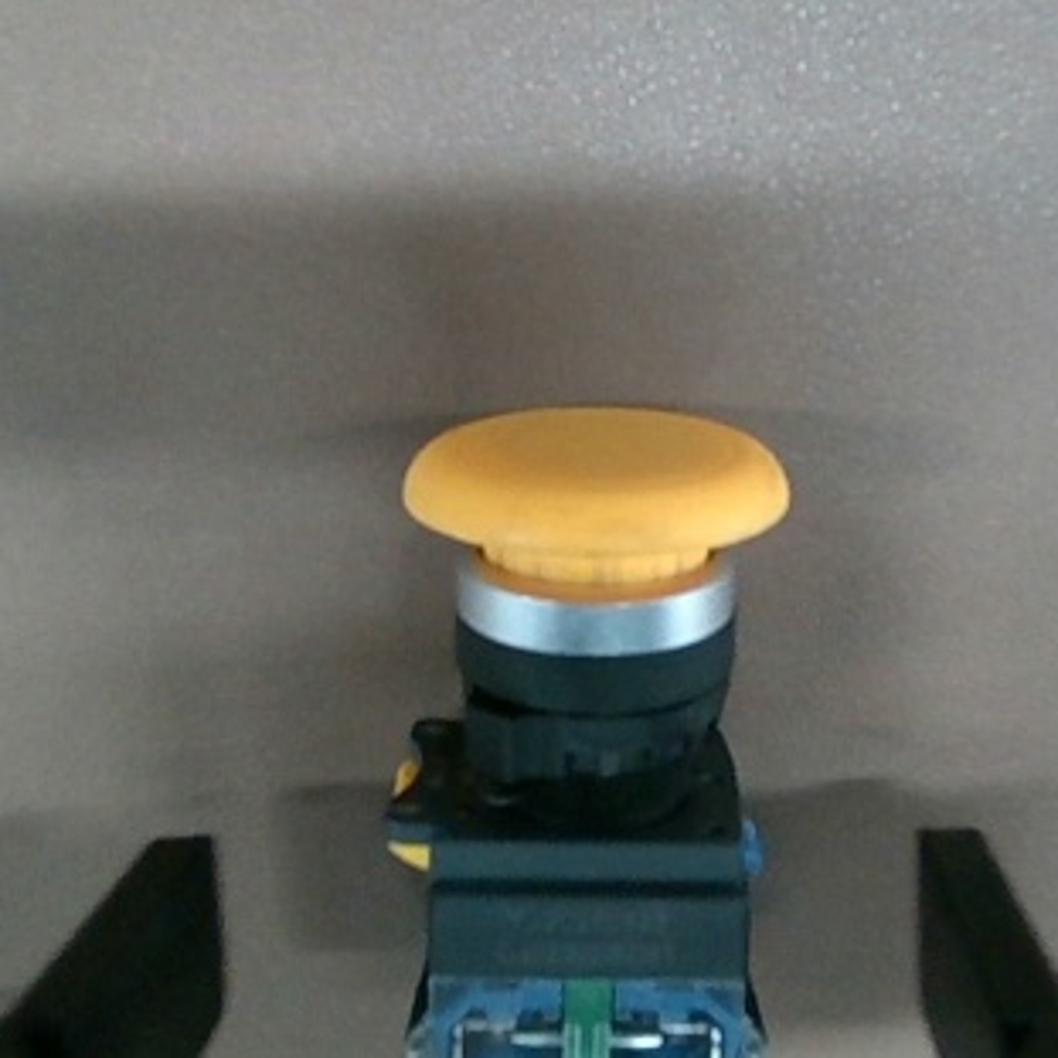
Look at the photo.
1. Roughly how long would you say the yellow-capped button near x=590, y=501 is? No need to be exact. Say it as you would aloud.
Four centimetres
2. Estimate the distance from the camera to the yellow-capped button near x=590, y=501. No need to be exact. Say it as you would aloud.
Twelve centimetres
